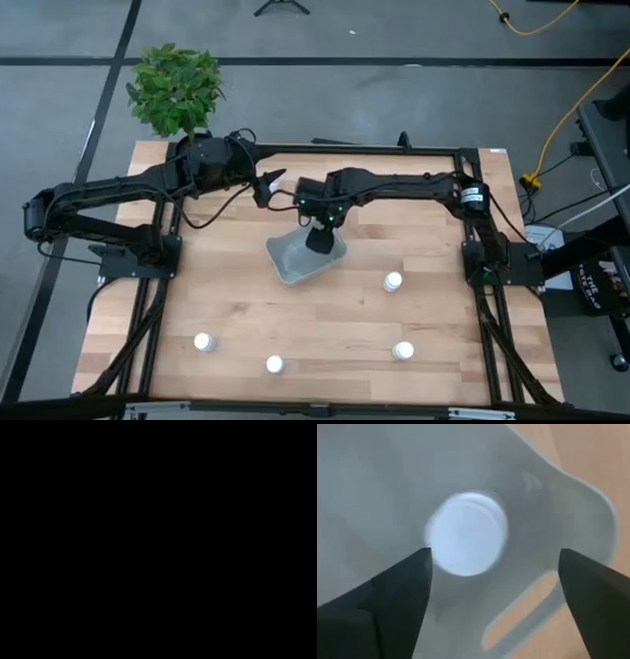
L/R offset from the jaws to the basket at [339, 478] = left 11.8 cm
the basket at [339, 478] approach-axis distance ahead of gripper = 11.0 cm
